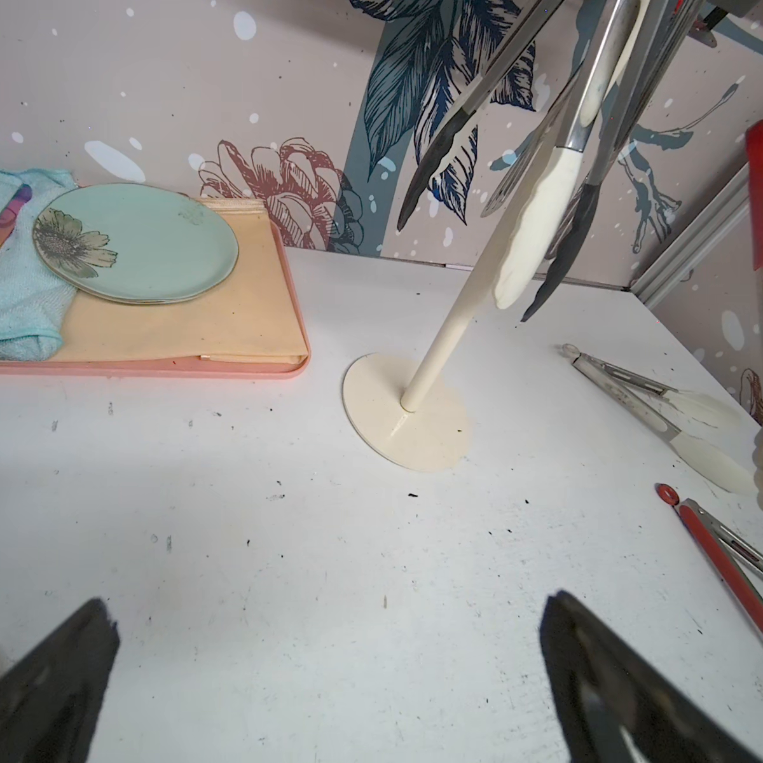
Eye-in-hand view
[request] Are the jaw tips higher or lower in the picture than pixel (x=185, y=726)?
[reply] higher
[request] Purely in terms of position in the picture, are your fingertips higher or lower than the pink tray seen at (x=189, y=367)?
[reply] lower
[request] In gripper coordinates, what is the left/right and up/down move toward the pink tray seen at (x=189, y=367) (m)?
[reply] left by 0.118 m, down by 0.082 m
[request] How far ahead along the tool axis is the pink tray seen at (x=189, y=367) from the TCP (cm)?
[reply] 28.5 cm
